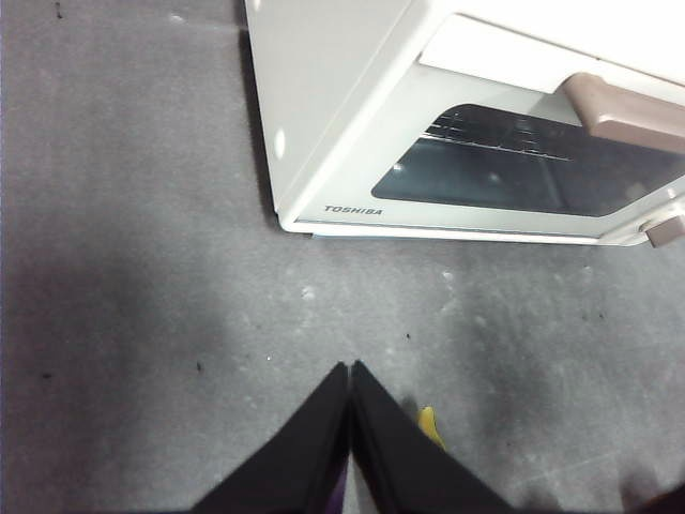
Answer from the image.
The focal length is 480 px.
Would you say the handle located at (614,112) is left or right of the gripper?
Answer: right
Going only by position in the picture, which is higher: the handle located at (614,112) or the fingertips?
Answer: the handle located at (614,112)
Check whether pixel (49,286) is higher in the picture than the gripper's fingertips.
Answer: yes
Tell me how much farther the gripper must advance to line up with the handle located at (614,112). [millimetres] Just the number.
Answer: 110
